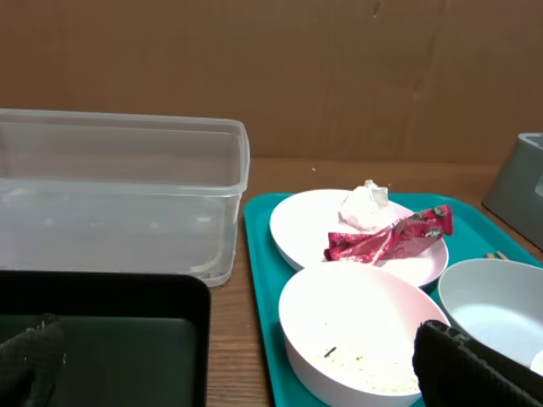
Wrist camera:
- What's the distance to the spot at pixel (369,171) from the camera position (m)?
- That's 0.61 m.
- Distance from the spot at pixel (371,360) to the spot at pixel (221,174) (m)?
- Around 0.28 m, point to point.
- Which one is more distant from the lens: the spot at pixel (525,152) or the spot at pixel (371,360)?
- My answer is the spot at pixel (525,152).
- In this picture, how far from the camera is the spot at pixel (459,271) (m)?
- I'd say 0.33 m.
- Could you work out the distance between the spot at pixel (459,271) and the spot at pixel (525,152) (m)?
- That's roughly 0.25 m.
